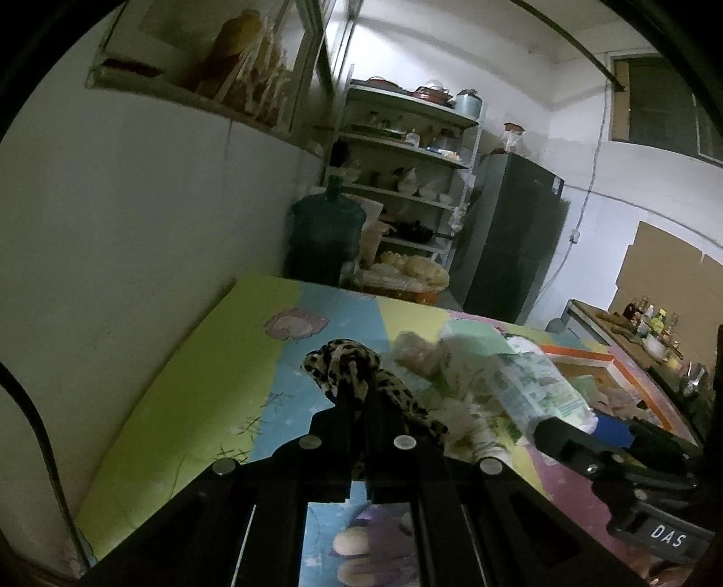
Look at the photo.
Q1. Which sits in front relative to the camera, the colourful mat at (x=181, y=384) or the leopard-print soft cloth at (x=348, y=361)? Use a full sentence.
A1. Between the leopard-print soft cloth at (x=348, y=361) and the colourful mat at (x=181, y=384), the nearer to the camera turns out to be the leopard-print soft cloth.

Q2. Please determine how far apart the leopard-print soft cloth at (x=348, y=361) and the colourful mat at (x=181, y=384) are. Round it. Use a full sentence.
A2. Going straight from the leopard-print soft cloth at (x=348, y=361) to the colourful mat at (x=181, y=384) covers 20 cm.

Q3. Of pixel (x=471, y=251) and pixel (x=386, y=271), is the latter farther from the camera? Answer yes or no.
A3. No.

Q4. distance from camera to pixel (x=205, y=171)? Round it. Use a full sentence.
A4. The depth at pixel (x=205, y=171) is 27 cm.

